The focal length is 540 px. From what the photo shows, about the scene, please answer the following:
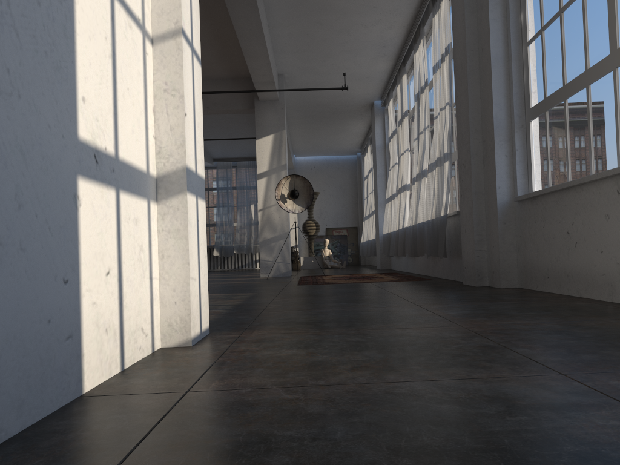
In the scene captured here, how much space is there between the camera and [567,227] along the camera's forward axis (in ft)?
13.6

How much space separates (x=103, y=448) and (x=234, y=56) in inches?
365

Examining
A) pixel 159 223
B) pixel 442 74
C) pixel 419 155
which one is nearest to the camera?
pixel 159 223

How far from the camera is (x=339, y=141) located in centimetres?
1692

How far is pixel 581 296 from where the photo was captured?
395 cm

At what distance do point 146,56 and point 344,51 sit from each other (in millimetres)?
7678

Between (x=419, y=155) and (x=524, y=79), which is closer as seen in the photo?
(x=524, y=79)

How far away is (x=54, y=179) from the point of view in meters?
1.44

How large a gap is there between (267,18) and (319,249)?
11.7 m

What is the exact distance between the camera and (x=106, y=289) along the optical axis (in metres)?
1.77

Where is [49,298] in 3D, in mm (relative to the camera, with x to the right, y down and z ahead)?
(-732, 141, 1385)

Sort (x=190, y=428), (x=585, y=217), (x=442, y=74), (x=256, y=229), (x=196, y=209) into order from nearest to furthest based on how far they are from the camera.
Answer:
(x=190, y=428) < (x=196, y=209) < (x=585, y=217) < (x=442, y=74) < (x=256, y=229)

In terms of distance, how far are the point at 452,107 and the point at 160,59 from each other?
5320mm

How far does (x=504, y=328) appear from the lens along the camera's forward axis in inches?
100

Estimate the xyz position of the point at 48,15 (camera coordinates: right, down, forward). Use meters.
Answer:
(-0.76, -0.61, 1.43)

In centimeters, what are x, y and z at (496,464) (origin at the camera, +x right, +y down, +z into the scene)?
(29, 39, 94)

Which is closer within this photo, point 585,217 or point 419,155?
point 585,217

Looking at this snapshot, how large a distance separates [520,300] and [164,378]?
2906mm

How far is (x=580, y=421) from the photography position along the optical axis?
1.16 metres

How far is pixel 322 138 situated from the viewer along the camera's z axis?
16399 millimetres

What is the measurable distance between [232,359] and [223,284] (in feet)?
20.0

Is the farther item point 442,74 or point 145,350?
point 442,74

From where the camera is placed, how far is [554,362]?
176cm
